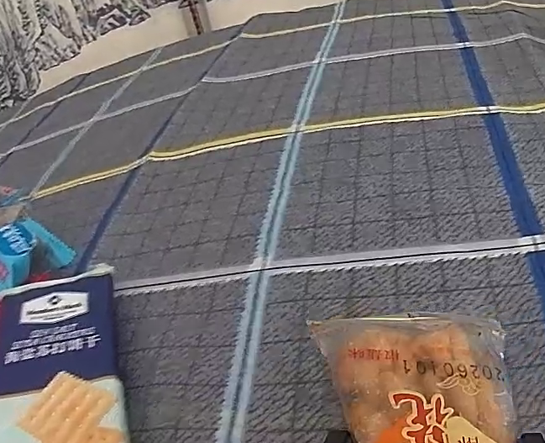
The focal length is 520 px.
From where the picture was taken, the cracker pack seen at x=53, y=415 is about 15 centimeters away.
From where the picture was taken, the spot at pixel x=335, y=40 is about 41 centimeters away.
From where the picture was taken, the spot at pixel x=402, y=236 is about 19 centimeters away.
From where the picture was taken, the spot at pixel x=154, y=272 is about 23 centimeters away.
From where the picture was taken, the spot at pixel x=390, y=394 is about 11 centimeters away.
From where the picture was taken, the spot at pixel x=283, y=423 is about 15 centimeters away.
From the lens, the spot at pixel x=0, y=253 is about 23 centimeters away.
